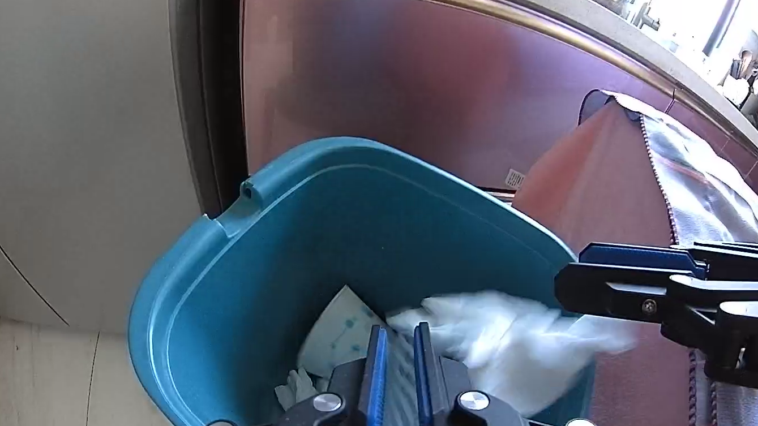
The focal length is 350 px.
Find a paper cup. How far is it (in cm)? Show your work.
Pixel: (338, 339)
Endpoints: (314, 375), (364, 303)
Span in the image = sqrt((364 - 314)**2 + (375 - 303)**2) = 88 px
True span ~ 6.6 cm
Distance = focal length * true span / span in the image = 350 * 6.6 / 88 = 26.2 cm
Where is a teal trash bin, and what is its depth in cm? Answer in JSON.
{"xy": [238, 309], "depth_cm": 17.4}
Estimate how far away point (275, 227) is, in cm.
17.8
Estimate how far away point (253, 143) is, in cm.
43.8
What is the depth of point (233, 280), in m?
0.161
